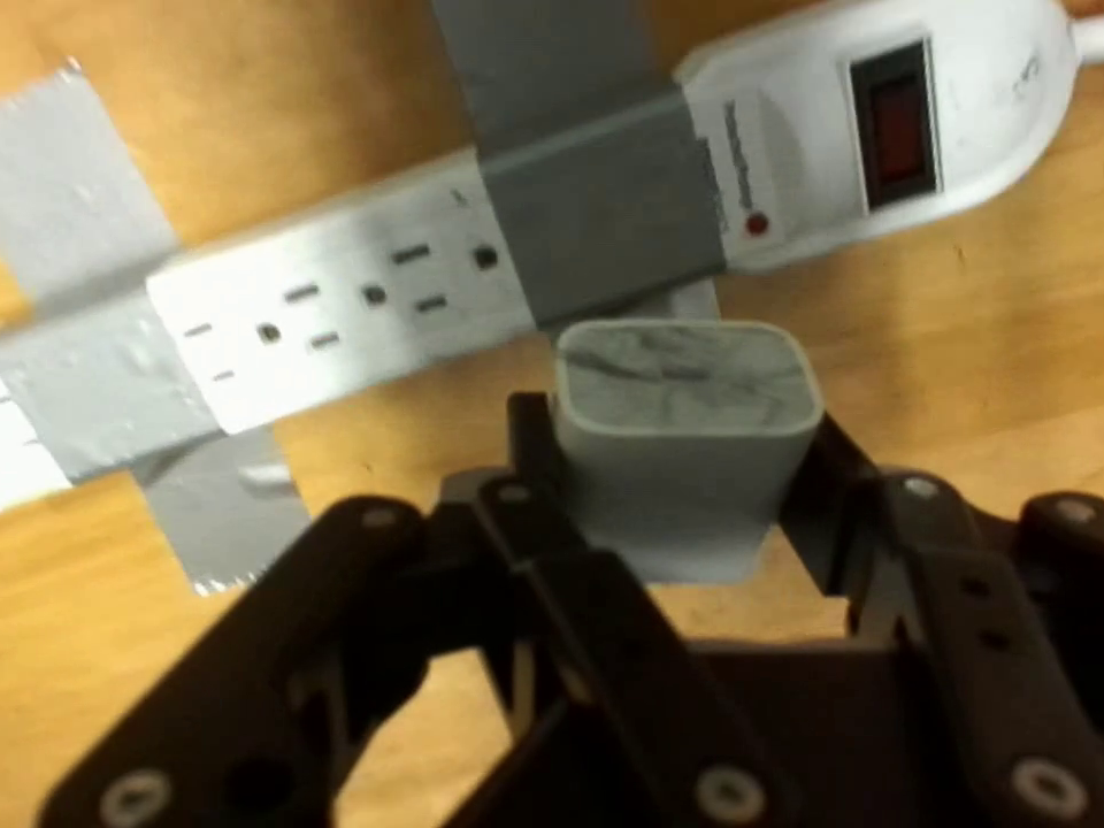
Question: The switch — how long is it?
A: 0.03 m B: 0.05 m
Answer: A: 0.03 m

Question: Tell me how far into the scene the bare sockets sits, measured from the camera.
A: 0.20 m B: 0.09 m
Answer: A: 0.20 m

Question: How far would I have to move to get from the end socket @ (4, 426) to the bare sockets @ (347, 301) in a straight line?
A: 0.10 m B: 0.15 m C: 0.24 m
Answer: A: 0.10 m

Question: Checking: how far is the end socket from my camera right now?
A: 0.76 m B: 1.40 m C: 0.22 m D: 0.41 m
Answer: C: 0.22 m

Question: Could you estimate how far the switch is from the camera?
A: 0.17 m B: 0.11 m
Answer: A: 0.17 m

